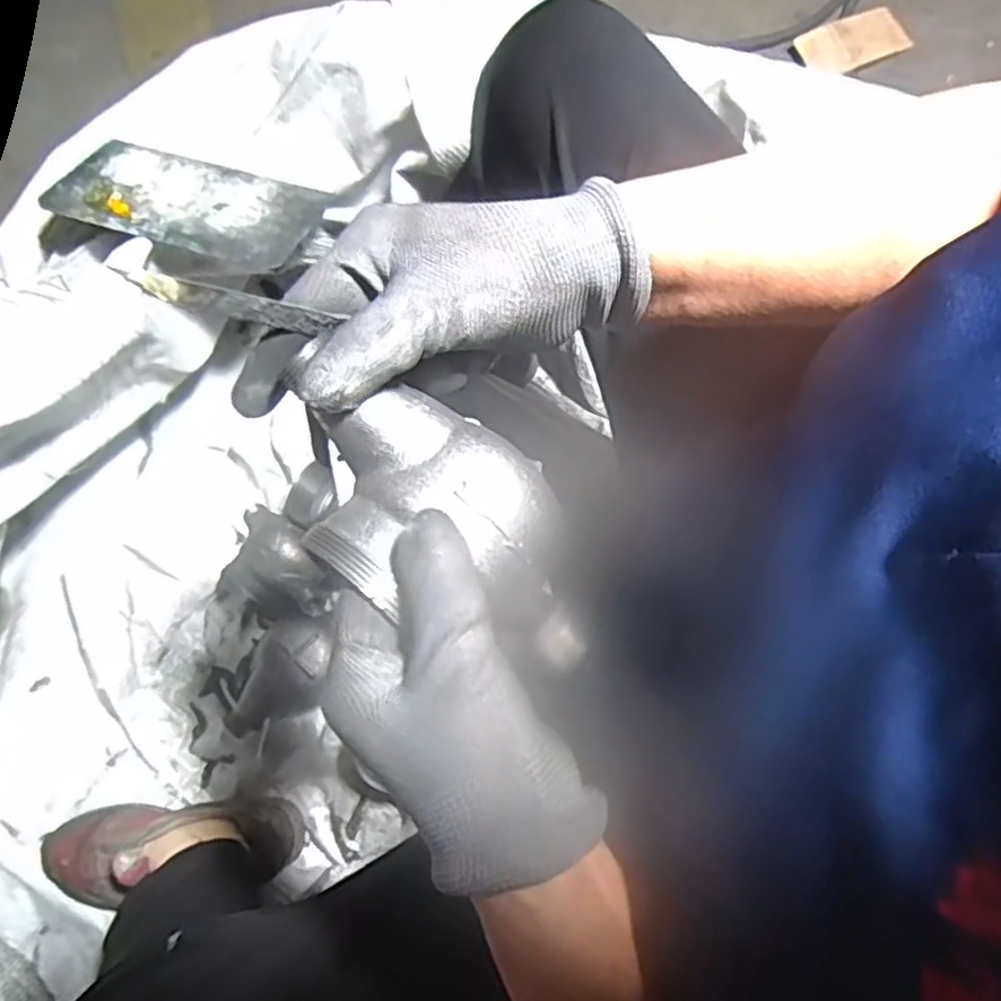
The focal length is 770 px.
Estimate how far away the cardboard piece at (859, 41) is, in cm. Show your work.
Edges: (801, 63), (900, 23)
Physical size ≈ 14.3 cm
Size in the image = √((900 − 801)² + (63 − 23)²) = 107 px
Distance from the camera = focal length × physical size ÷ size in the image = 770 × 14.3 ÷ 107 = 102.9 cm
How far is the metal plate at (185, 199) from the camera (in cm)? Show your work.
Edges: (59, 179), (303, 242)
Physical size ≈ 22.1 cm
Size in the image = √((303 − 59)² + (242 − 179)²) = 252 px
Distance from the camera = focal length × physical size ÷ size in the image = 770 × 22.1 ÷ 252 = 67.5 cm
